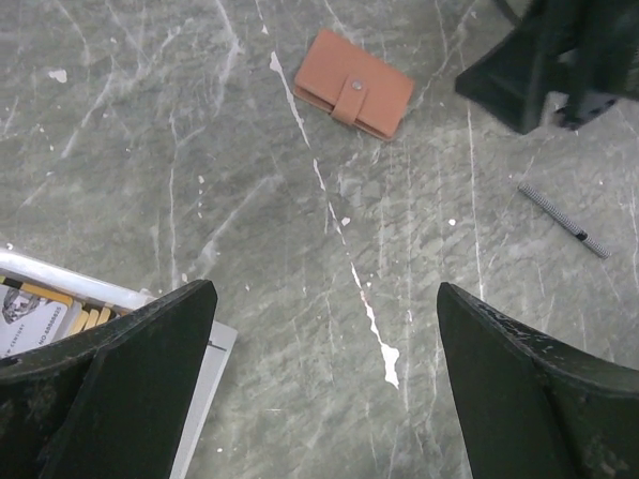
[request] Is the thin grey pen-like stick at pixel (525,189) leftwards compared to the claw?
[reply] nope
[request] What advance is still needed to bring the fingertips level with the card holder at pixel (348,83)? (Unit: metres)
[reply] 0.277 m more.
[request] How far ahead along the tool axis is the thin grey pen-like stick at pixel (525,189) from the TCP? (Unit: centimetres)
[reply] 25.4 cm more.
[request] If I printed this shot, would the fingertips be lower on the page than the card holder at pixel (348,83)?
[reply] Yep.
